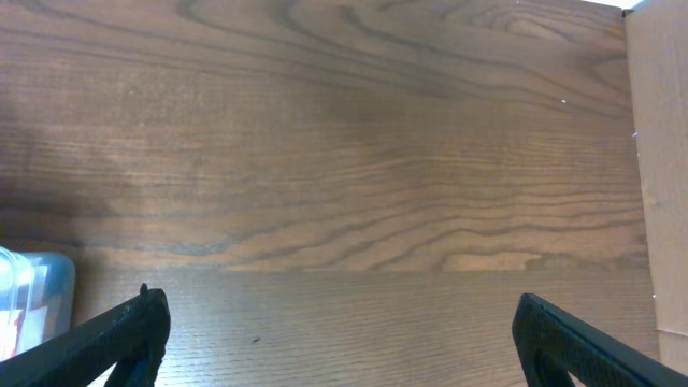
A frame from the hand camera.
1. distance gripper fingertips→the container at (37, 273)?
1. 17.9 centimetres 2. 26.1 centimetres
2
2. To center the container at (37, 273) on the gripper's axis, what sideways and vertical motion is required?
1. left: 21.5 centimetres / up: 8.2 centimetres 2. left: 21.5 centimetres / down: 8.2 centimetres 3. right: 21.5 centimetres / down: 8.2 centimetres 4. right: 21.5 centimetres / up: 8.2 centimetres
2
